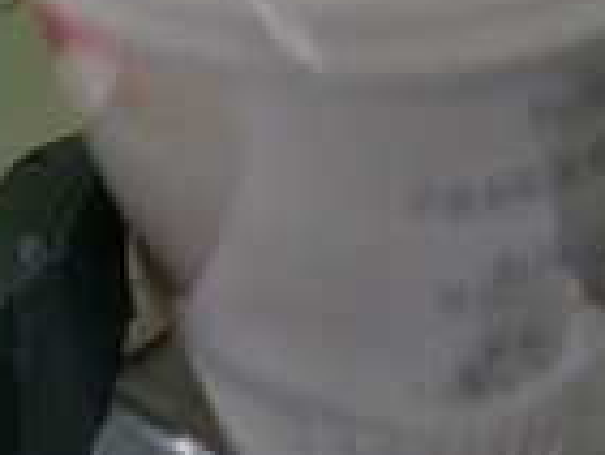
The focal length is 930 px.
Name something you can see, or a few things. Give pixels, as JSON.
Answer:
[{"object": "cream pump bottle", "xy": [405, 160]}]

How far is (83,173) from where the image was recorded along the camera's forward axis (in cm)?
9.2

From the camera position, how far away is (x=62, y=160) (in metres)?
0.095

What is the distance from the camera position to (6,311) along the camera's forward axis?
0.234 feet

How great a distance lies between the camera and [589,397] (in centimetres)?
21.1

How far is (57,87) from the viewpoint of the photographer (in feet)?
0.472

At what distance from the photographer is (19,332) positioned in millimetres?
72

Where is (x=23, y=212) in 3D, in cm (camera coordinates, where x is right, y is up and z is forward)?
(-2.5, 0.1, 8.4)

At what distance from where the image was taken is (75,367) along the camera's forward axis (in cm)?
8.4

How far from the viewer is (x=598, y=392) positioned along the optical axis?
211 millimetres
